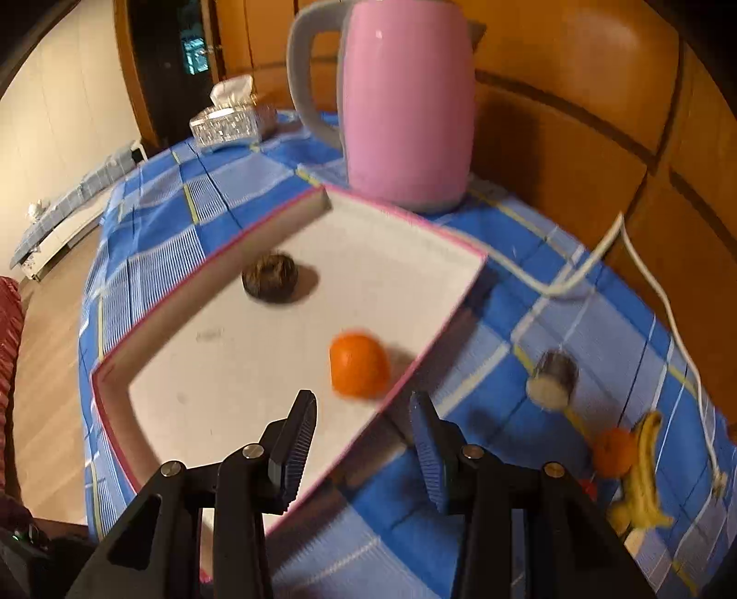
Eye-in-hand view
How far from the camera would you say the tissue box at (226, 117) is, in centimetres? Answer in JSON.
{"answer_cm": 41.8}
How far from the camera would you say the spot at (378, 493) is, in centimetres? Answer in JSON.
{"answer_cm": 14.6}
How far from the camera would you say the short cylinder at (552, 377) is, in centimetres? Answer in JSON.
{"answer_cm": 15.3}
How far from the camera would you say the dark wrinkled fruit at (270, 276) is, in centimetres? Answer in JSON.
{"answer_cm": 21.2}
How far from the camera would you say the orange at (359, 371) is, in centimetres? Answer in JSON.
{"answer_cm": 15.9}
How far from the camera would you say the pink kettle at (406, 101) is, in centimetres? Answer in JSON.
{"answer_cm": 19.0}
